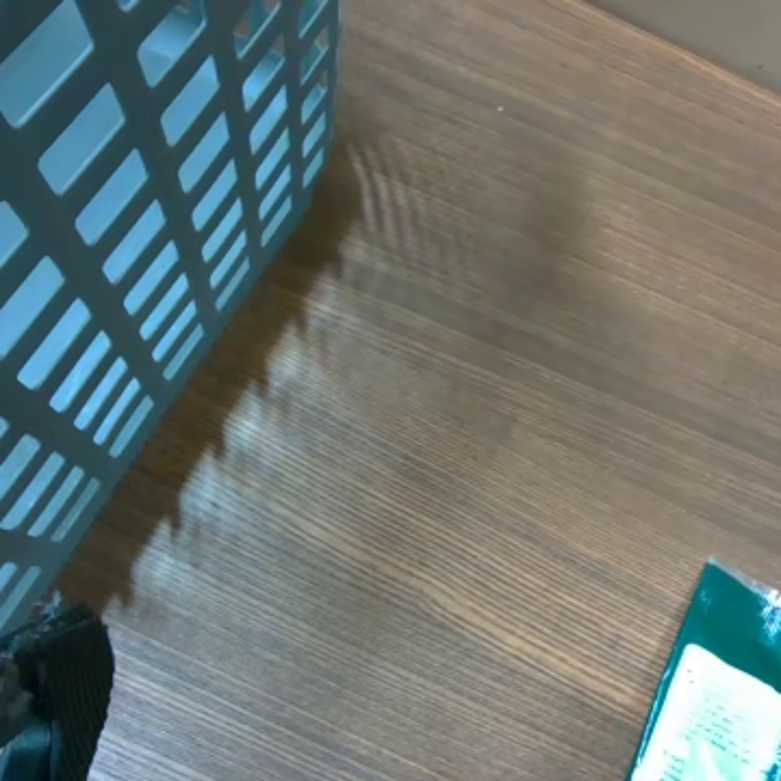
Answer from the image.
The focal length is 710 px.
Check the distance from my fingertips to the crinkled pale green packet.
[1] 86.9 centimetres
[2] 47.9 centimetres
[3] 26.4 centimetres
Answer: 3
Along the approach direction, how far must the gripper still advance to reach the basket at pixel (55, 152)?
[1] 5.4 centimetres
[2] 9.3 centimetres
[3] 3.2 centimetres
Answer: 2
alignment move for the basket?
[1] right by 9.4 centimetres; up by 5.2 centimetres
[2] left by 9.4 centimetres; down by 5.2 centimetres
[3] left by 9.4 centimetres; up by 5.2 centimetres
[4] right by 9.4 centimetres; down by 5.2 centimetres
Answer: 3
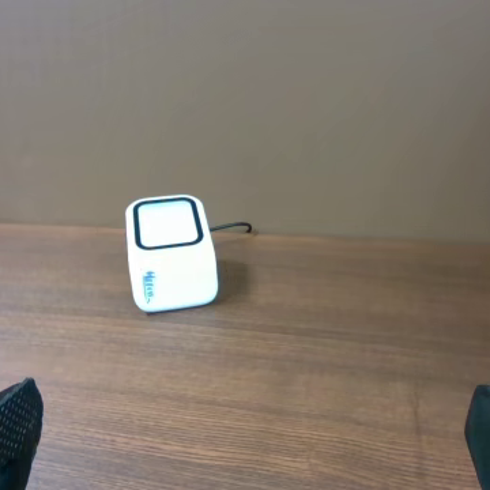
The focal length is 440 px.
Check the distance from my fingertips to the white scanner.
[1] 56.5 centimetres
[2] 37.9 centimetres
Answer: 2
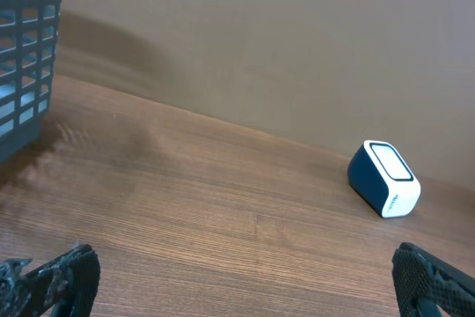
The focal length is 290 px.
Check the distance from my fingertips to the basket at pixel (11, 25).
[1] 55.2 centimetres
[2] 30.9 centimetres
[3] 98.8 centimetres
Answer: 2
